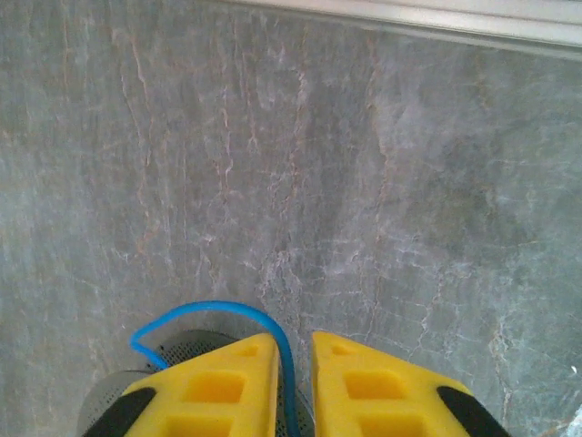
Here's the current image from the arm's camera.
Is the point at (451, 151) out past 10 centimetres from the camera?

yes

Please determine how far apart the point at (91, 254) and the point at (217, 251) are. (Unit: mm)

158 millimetres

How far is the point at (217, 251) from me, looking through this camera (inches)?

11.1 inches

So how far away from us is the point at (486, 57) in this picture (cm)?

18.6 centimetres

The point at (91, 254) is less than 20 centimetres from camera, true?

no

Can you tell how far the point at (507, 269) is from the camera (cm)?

19.6 centimetres

